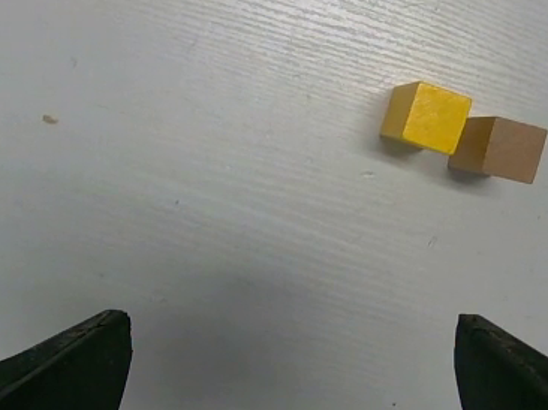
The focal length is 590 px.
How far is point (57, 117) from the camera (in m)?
0.28
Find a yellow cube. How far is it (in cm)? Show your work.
Location: (427, 117)
Edges: (416, 147), (434, 84)
Apparent span = sqrt((434 - 416)^2 + (147 - 84)^2) = 66 px
Real span: about 2.7 cm
Depth = focal length * real span / apparent span = 590 * 2.7 / 66 = 24.1 cm
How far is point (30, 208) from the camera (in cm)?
29.0
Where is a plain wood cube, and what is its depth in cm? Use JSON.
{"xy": [499, 148], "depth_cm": 25.0}
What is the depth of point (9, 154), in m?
0.28
